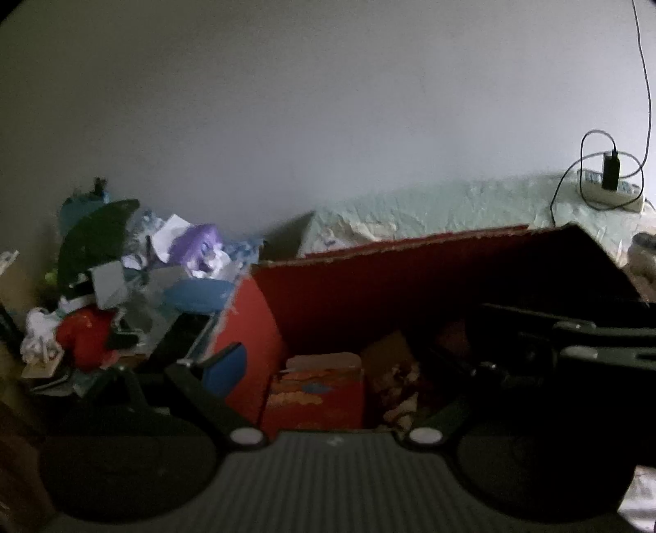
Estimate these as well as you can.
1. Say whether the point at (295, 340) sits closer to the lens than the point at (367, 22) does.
yes
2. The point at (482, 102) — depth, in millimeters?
approx. 495 mm
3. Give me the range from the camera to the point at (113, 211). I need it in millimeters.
approx. 497 mm
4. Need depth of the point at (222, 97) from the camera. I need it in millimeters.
approx. 523 mm
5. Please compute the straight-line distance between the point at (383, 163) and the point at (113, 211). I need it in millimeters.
approx. 569 mm
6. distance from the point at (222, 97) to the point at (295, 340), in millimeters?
approx. 521 mm
